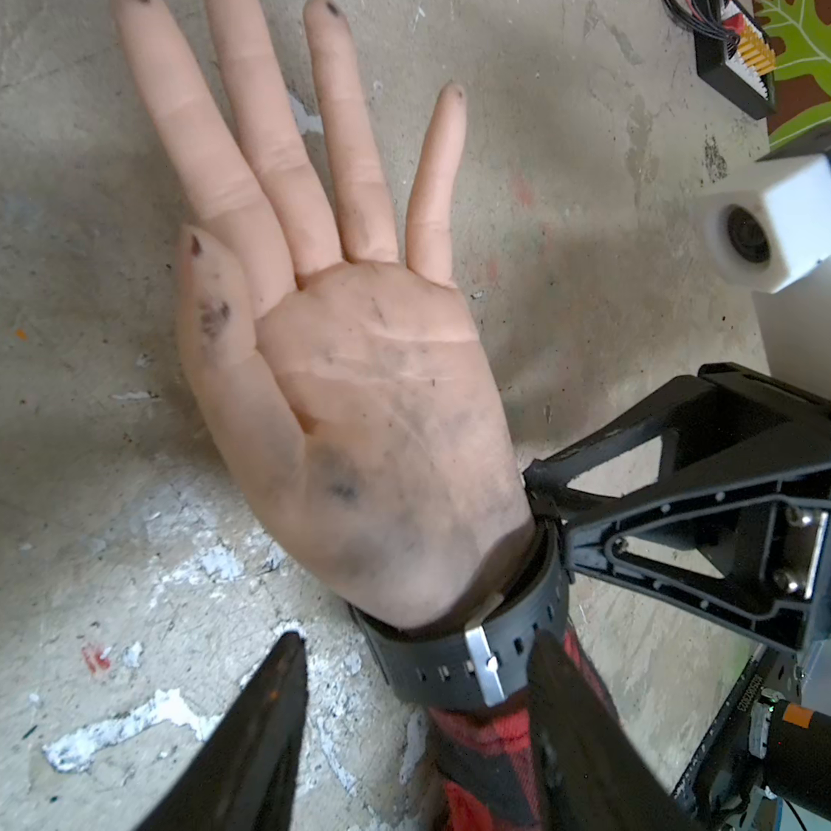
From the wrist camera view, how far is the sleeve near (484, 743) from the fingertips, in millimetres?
77
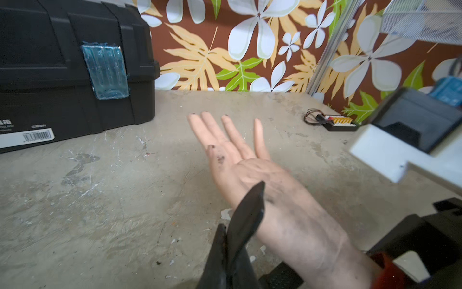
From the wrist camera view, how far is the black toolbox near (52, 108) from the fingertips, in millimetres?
302
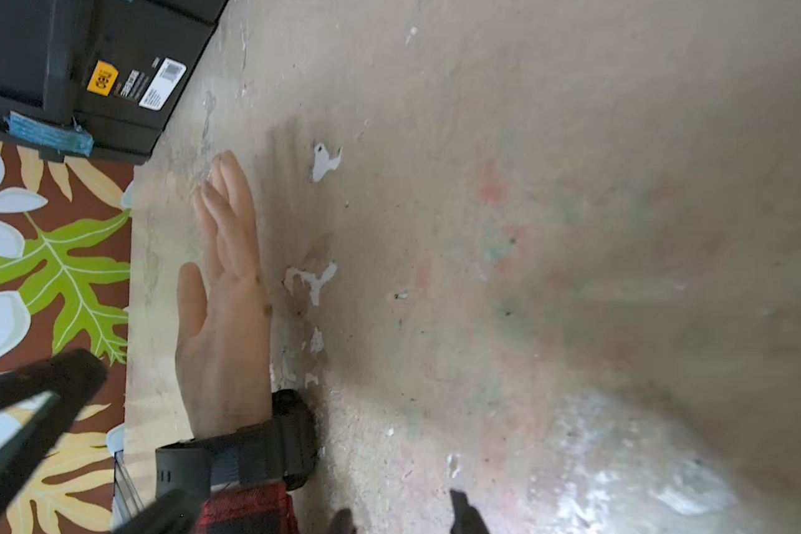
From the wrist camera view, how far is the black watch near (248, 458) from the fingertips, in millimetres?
142
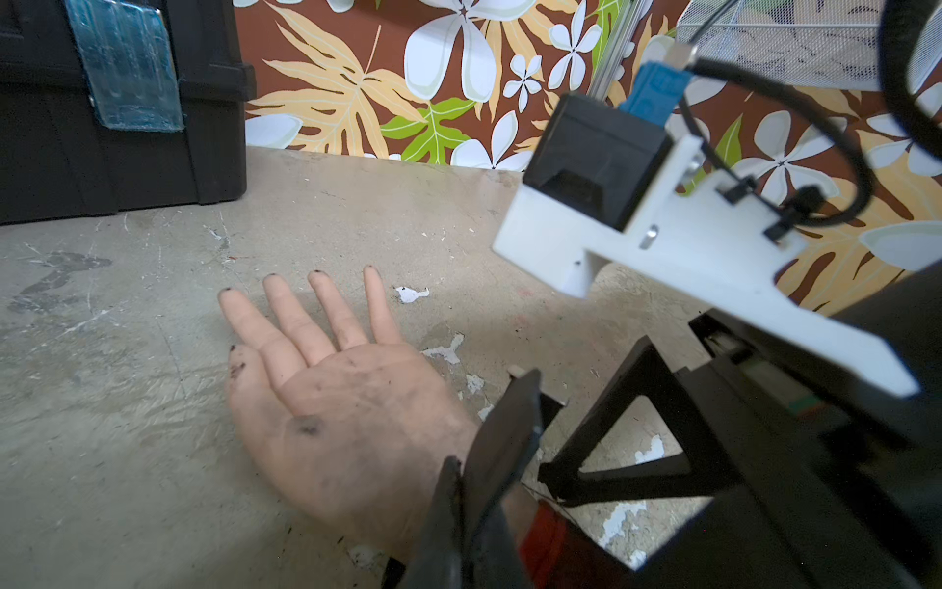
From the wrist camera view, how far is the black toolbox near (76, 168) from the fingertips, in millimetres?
335
